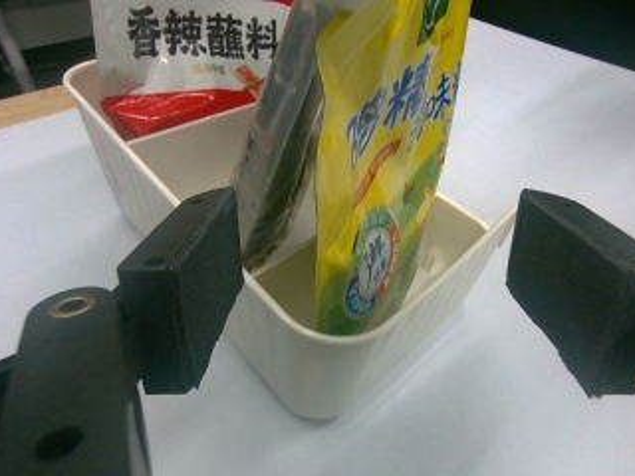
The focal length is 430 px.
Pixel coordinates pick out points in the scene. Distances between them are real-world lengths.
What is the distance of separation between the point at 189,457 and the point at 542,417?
0.170 metres

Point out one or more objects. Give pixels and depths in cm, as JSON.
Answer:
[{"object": "dark bag", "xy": [276, 149], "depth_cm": 16.7}, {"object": "yellow pouch", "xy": [380, 167], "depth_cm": 14.2}]

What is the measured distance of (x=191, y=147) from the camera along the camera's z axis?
282mm

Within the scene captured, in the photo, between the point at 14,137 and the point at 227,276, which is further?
the point at 14,137

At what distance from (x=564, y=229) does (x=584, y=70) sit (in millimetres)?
581

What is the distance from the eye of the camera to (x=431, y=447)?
196mm

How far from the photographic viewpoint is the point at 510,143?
39.1 centimetres

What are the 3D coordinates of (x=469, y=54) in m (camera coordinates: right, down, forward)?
(0.199, -0.240, 0.548)

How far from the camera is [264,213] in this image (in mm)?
188

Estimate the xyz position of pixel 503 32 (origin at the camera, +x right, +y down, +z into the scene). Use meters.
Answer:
(0.279, -0.309, 0.625)

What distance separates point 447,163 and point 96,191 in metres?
0.277

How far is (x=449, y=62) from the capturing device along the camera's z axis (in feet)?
0.502

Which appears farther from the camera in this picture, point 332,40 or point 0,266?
point 0,266

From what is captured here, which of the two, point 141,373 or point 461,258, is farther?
point 461,258

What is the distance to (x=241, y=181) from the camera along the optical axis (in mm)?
186

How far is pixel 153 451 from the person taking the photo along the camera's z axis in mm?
195

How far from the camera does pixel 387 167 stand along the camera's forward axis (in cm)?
14.6

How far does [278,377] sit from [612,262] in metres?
0.144
